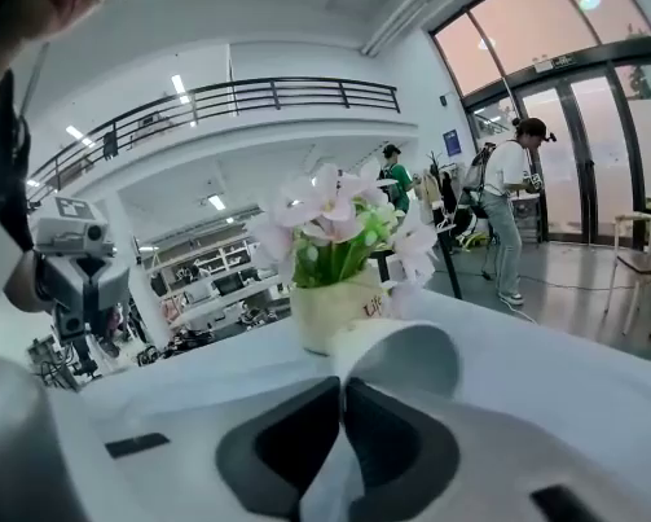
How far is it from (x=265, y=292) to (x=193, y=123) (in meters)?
2.907

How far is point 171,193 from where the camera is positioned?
10.705ft

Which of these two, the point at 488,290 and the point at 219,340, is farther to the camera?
the point at 219,340

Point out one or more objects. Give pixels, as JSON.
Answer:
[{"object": "cup", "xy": [412, 359]}]

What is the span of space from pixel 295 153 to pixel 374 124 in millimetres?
1582

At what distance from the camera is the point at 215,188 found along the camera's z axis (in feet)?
13.060

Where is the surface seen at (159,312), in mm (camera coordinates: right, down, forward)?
(-2373, 676, 2286)

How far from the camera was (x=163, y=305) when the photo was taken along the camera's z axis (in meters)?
3.535

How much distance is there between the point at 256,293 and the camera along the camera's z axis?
3.041 m

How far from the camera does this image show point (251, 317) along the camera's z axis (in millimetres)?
2472

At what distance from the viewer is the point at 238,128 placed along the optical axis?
2.452m

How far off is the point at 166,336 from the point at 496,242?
5469mm

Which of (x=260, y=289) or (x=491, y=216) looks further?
(x=260, y=289)

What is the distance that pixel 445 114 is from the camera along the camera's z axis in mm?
2770

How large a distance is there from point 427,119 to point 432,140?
444 mm

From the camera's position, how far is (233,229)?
22.453ft

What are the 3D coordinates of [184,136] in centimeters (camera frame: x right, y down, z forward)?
(-192.5, -171.6, 215.9)

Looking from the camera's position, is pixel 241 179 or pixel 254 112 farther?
pixel 241 179
